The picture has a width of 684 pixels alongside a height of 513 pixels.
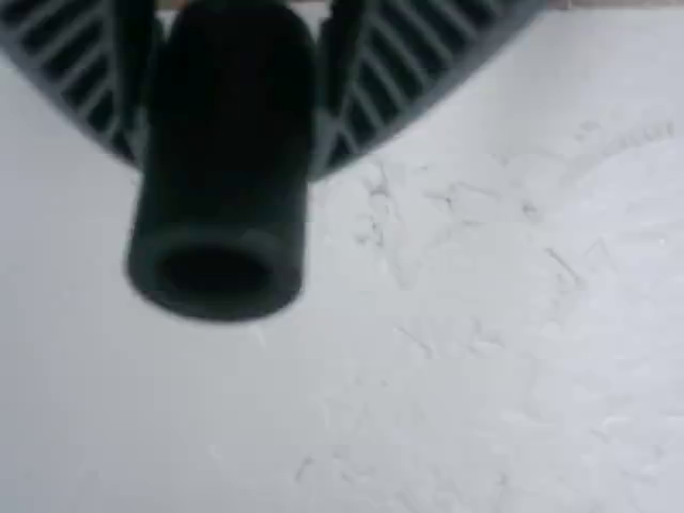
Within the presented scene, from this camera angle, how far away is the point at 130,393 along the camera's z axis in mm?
268

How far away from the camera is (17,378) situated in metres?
0.273

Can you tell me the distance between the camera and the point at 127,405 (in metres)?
0.268

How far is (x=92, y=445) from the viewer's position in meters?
0.271

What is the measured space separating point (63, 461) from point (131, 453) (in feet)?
0.135

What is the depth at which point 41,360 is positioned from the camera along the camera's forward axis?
0.891 ft

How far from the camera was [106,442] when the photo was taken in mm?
271

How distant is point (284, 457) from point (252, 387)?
41mm

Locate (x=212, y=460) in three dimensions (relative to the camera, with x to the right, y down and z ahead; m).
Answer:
(-0.067, 0.114, 0.264)

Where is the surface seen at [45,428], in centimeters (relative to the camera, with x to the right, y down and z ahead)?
(-16.3, 10.0, 27.3)

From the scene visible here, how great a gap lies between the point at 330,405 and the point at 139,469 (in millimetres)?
114

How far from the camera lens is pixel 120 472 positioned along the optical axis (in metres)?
0.271

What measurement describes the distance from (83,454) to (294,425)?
121 millimetres

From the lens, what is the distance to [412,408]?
0.253m
